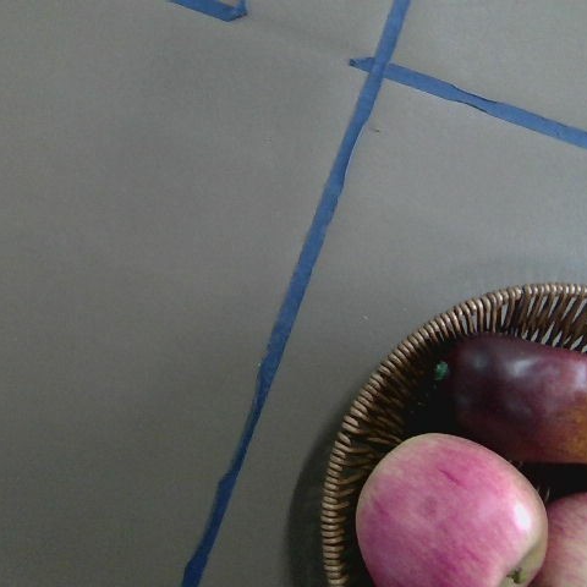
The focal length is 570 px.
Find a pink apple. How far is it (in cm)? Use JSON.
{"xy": [450, 516], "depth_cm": 23.1}
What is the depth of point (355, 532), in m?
0.274
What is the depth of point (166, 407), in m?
0.315
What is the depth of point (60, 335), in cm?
31.7
